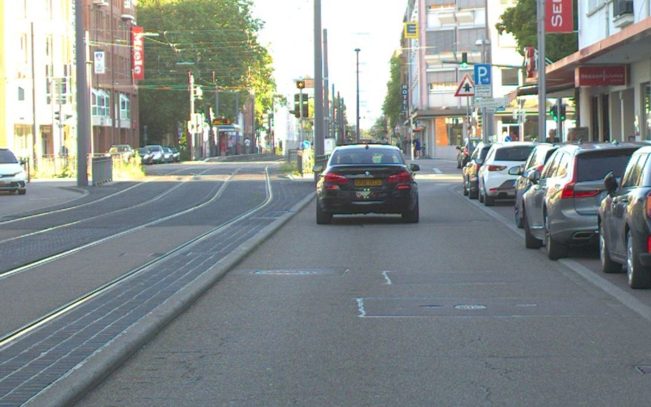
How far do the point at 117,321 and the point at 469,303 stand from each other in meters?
4.08

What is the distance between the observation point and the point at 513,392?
12.6 m

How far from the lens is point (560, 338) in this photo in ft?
52.8

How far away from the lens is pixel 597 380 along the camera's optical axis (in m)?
13.4

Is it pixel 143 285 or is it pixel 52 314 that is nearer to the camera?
pixel 52 314

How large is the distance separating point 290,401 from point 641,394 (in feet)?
7.16

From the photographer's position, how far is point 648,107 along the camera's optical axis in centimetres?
5503

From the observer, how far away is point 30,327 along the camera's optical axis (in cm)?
1647

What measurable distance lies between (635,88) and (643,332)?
4086 centimetres

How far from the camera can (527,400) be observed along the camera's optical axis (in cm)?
1234

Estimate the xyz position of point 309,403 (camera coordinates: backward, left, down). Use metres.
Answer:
(-12.17, 0.09, 1.17)

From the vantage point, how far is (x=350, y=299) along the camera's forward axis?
20077 mm

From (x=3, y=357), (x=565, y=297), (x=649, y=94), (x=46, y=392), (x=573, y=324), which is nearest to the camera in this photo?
(x=46, y=392)

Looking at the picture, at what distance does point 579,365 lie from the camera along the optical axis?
14228 millimetres

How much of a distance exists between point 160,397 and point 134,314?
5032 mm

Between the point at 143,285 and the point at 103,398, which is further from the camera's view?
the point at 143,285

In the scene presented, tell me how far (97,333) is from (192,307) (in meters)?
2.64

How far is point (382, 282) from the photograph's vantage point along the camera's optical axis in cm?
2243

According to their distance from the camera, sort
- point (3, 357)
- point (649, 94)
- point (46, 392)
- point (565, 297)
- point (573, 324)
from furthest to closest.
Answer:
1. point (649, 94)
2. point (565, 297)
3. point (573, 324)
4. point (3, 357)
5. point (46, 392)

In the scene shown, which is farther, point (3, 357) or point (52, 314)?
point (52, 314)

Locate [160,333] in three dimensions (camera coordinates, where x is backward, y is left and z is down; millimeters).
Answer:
(-15685, 1248, 981)

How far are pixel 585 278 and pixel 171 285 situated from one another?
5049 mm

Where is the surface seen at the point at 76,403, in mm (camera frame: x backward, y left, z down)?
(-11633, 1395, 1113)
